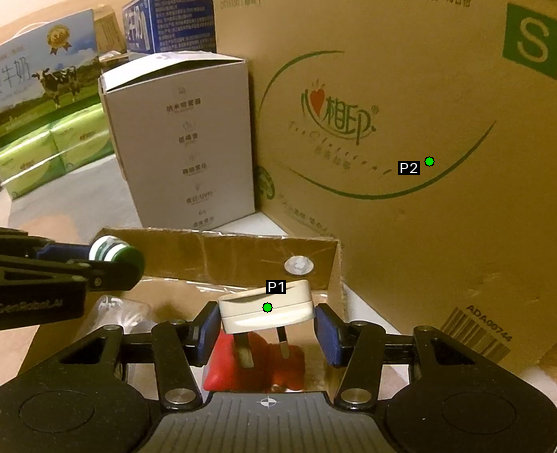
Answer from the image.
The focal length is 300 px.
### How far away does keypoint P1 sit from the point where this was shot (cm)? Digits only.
12.6

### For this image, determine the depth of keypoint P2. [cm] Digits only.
15.1

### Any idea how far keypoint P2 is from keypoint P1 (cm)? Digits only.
11.8

